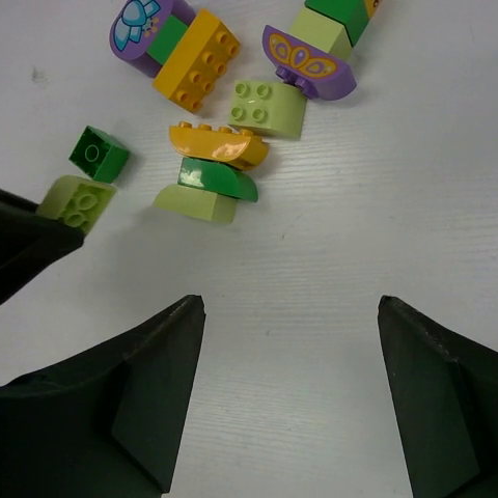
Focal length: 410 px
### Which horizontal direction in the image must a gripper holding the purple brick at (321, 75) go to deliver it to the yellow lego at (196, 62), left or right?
Left

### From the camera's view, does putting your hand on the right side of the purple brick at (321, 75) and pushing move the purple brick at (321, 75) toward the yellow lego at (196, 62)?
Yes

